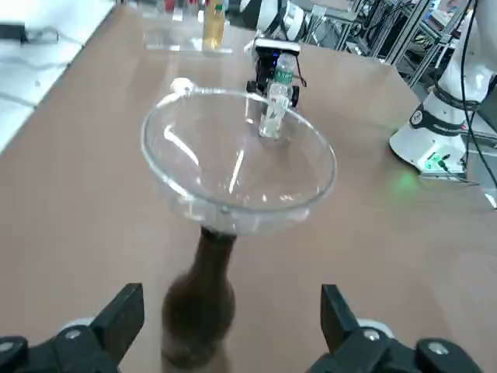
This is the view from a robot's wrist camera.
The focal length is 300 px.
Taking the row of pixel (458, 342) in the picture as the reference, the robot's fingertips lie above it.
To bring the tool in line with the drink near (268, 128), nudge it right.
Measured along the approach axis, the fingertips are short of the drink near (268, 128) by 8.8 centimetres.
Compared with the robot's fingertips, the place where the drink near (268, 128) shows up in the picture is higher.
